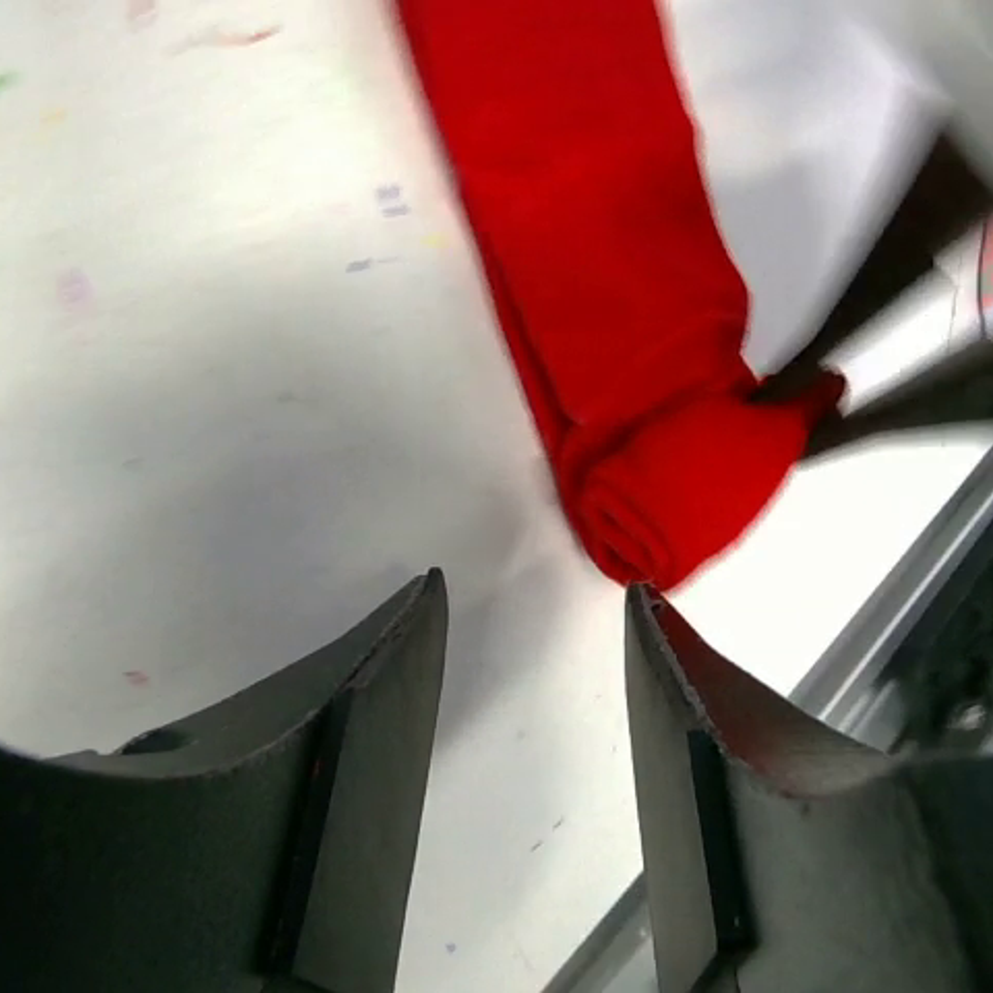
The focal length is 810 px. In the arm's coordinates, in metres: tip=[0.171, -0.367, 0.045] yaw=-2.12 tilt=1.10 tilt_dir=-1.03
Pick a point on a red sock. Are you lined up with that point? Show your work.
Red sock: at (565, 129)
Where the gripper would land if lowered straight down: (434, 586)
Gap right in the image ~ 0.025 m
Gap up in the image ~ 0.104 m
Image right, in the arm's axes = (cos(yaw), sin(yaw)) = (cos(-2.12), sin(-2.12)) = (-0.522, -0.853)
Image up, in the arm's axes = (-sin(yaw), cos(yaw)) = (0.853, -0.522)
Move = gap right * image right + gap up * image up = 0.025 * (-0.522, -0.853) + 0.104 * (0.853, -0.522) = (0.076, -0.076) m
Target = tip + move = (0.171, -0.367) + (0.076, -0.076) = (0.247, -0.443) m
Distance to move = sqrt(0.076**2 + (-0.076)**2) = 0.107 m
Lined up (within 0.02 m)? 0.107 >= 0.02, so no
